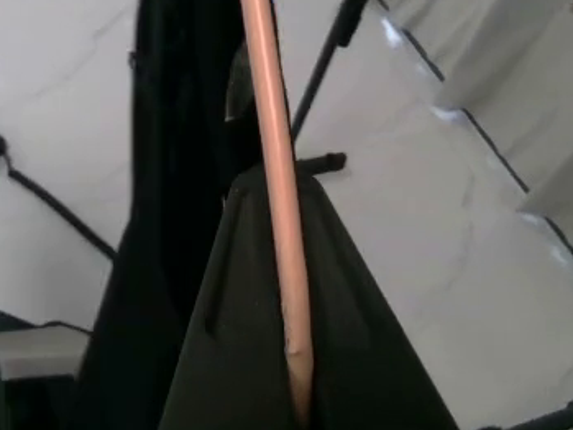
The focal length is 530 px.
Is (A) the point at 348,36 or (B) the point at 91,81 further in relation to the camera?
(B) the point at 91,81

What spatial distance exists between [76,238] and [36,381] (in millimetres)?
433

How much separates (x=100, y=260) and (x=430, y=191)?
88.3cm

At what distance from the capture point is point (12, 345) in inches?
30.07

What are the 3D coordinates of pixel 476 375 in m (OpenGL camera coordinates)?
(0.415, -0.352, -1.234)

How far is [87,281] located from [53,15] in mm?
839

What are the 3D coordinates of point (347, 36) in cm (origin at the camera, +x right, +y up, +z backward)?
(11.0, 33.1, -99.0)

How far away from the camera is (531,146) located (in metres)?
1.52

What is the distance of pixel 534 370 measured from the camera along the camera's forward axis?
1.28m

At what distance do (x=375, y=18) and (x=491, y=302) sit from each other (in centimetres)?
102.8

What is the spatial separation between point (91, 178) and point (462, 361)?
944mm

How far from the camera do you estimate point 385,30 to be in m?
1.82

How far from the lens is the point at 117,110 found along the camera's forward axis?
1.34m

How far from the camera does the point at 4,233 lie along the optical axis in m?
1.08

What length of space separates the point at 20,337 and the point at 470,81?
1.35 m

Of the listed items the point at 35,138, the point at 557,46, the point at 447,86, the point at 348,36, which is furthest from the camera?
the point at 447,86

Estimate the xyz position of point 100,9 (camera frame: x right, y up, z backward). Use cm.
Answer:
(-55.8, 62.0, -152.3)

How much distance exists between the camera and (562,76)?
4.560ft

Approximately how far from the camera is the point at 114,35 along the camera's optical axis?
1.48 meters

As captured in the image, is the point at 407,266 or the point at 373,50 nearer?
the point at 407,266

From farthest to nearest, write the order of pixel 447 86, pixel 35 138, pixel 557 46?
pixel 447 86
pixel 557 46
pixel 35 138

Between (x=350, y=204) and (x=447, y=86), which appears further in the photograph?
(x=447, y=86)

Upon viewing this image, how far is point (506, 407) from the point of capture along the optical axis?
121.4 cm
